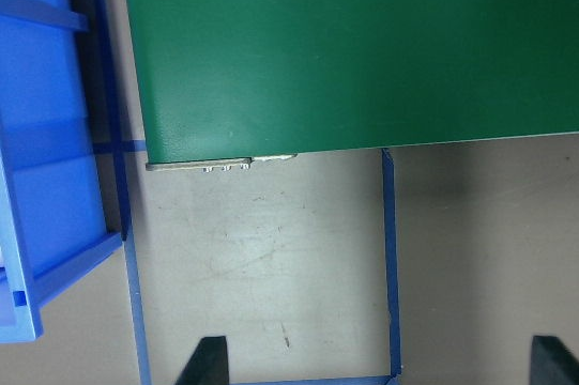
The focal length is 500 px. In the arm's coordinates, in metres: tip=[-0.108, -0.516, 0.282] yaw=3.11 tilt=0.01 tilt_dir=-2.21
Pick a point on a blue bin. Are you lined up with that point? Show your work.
Blue bin: pixel (56, 237)
Where the gripper would land: (359, 197)
Offset right in the image: about -0.229 m
Offset up in the image: about -0.011 m
Image right, in the arm's axes = (cos(yaw), sin(yaw)) = (cos(3.11), sin(3.11)) = (-1.000, 0.032)
Image up, in the arm's axes = (-sin(yaw), cos(yaw)) = (-0.032, -1.000)
Move = offset right * image right + offset up * image up = -0.229 * (-1.000, 0.032) + (-0.011) * (-0.032, -1.000) = (0.229, 0.004) m
Target = tip + move = (-0.108, -0.516) + (0.229, 0.004) = (0.121, -0.512) m
Distance to move = sqrt(0.229^2 + 0.004^2) = 0.229 m
Lined up (within 0.02 m)? 0.229 >= 0.02, so no
